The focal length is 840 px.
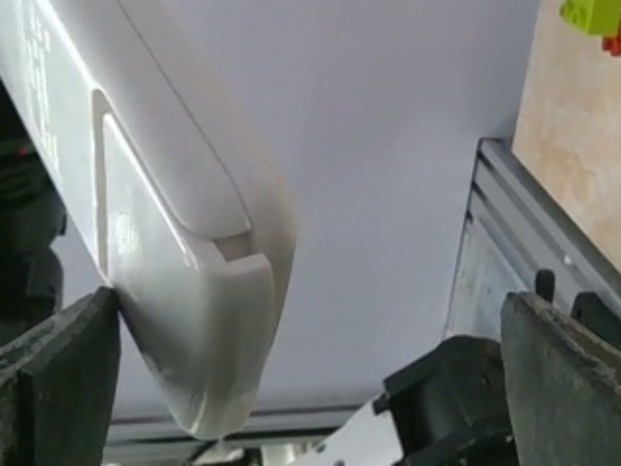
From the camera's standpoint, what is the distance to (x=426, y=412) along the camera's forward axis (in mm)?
442

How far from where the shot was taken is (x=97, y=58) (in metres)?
0.115

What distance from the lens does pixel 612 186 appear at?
1.698 feet

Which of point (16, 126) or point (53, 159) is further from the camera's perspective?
point (16, 126)

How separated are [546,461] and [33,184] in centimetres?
20.4

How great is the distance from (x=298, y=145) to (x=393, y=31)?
0.121 m

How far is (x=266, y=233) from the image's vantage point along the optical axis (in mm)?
106

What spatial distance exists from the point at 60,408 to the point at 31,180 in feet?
0.564

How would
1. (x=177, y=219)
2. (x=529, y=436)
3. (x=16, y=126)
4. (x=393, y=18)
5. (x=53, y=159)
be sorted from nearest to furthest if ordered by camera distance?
(x=177, y=219)
(x=529, y=436)
(x=53, y=159)
(x=16, y=126)
(x=393, y=18)

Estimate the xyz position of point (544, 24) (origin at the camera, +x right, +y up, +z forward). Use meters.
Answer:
(0.170, 0.152, 0.596)

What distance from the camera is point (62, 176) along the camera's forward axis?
0.501 feet

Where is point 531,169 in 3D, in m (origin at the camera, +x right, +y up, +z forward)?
(0.167, 0.049, 0.629)

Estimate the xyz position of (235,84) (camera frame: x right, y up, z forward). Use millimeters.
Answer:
(-59, 117, 655)

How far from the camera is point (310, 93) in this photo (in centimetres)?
67.0

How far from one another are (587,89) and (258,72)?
25.1 cm

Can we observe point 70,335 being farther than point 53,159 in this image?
No

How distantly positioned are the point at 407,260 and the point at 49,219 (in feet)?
1.637

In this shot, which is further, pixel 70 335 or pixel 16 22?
pixel 16 22

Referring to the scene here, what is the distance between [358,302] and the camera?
785 millimetres

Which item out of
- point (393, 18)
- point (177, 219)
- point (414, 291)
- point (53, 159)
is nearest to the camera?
point (177, 219)

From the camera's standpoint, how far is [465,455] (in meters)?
0.414

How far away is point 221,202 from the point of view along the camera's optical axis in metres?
0.105

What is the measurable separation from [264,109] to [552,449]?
1.884 feet
